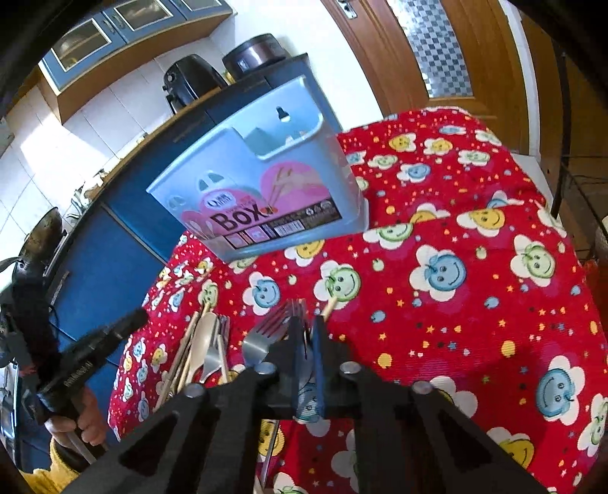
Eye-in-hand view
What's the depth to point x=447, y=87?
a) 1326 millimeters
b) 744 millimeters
b) 744 millimeters
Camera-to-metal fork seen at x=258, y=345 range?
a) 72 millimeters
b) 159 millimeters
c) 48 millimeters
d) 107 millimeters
b) 159 millimeters
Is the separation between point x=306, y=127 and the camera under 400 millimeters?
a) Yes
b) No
a) Yes
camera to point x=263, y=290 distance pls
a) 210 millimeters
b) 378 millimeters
a) 210 millimeters
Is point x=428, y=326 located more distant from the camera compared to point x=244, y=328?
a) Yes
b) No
b) No
